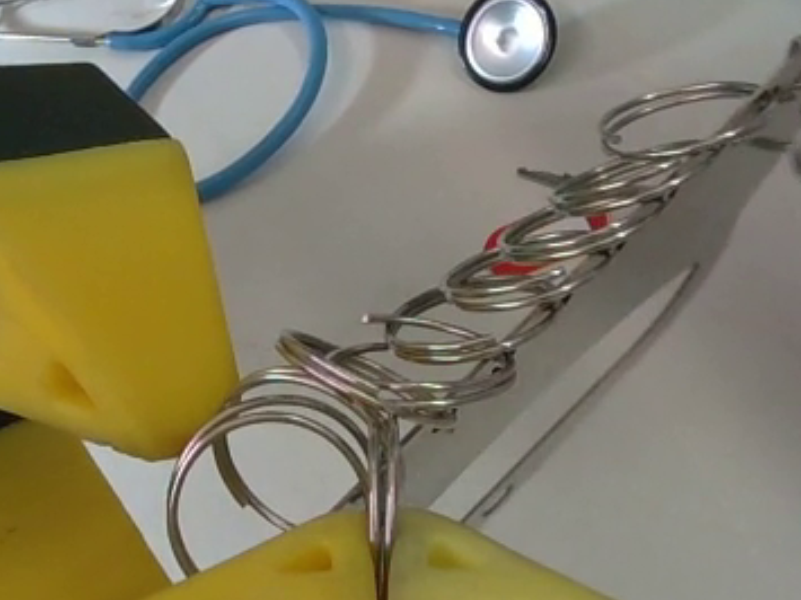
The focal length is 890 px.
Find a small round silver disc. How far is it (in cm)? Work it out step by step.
Pixel: (506, 34)
Edges: (461, 38), (553, 38)
Size in the image = 553 - 461 = 92 px
Real size ≈ 4.2 cm
Distance = focal length · real size / size in the image = 890 · 4.2 / 92 = 40.6 cm
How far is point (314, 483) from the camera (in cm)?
32.2
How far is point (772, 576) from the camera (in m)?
0.259
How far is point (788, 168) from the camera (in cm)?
32.7
